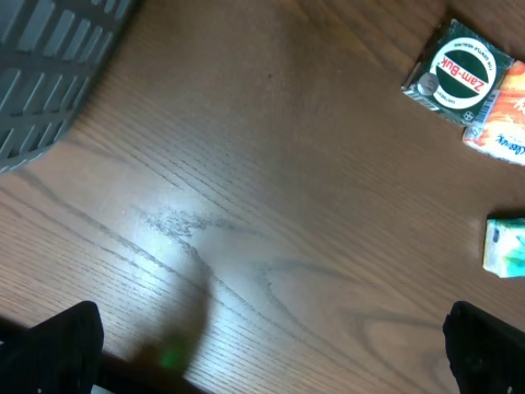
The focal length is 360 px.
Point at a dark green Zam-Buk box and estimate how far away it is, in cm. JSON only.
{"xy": [461, 67], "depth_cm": 28.7}
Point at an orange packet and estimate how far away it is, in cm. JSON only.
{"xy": [506, 132], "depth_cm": 29.4}
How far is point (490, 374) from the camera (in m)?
0.073
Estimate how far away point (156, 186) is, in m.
0.324
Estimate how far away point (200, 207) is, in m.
0.329
